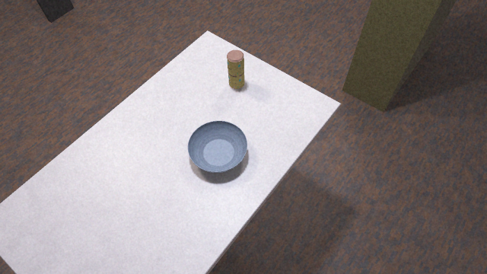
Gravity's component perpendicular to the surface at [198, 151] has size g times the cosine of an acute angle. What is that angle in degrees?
approximately 34 deg
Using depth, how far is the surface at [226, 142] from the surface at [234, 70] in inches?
approximately 9 in
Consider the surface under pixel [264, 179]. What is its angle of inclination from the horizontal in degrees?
approximately 0 deg
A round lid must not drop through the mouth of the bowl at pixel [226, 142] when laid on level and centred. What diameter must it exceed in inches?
approximately 7 in
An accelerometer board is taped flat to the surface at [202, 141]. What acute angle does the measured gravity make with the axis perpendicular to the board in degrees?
approximately 34 deg
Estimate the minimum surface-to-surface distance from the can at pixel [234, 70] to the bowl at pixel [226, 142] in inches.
approximately 6 in
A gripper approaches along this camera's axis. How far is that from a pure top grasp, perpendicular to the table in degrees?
approximately 32 deg
